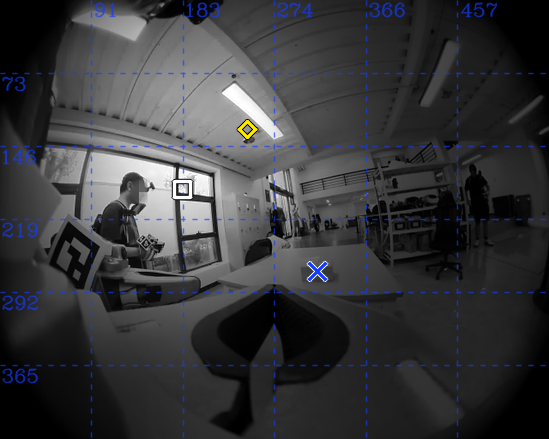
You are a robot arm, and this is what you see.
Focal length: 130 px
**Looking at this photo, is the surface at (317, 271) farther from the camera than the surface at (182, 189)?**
no

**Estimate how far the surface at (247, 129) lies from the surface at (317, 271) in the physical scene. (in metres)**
2.44 m

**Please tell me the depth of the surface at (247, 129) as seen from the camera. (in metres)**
1.99 m

